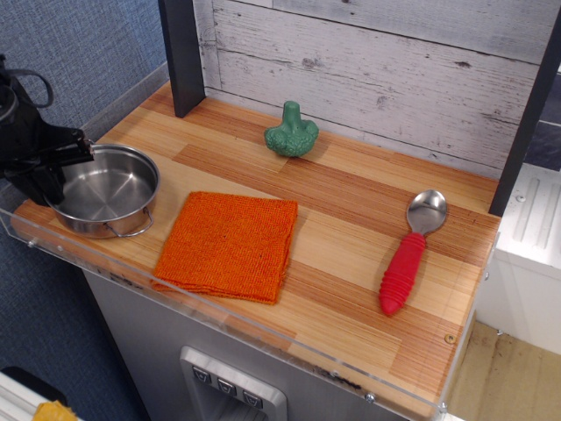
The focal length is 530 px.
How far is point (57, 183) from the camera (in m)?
0.450
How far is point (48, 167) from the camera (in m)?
0.433
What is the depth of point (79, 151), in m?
0.442
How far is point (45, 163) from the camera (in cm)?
43.3
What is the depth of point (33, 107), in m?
0.435
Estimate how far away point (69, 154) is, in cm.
44.0
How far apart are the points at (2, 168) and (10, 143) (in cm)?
3.6
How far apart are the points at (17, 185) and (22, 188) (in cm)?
0.5
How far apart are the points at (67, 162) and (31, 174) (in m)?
0.041
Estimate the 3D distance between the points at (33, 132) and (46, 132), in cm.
1.0
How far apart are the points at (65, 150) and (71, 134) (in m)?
0.022
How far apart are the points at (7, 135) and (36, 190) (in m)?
0.069
